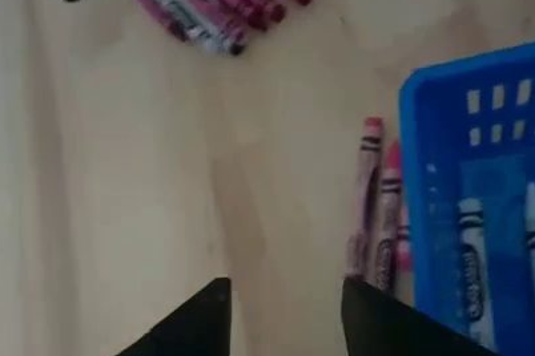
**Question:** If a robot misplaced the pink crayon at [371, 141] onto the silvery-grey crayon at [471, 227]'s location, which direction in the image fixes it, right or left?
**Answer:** Left

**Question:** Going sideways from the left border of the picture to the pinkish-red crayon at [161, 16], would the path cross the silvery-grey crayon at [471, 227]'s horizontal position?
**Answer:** No

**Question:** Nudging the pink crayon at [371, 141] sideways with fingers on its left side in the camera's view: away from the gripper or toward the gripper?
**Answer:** Away from the gripper

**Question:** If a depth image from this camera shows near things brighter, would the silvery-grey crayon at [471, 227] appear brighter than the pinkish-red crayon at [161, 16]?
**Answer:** Yes

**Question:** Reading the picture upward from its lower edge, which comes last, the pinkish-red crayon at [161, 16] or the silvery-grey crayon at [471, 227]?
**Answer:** The pinkish-red crayon

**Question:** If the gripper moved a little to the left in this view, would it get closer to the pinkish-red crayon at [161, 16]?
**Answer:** Yes

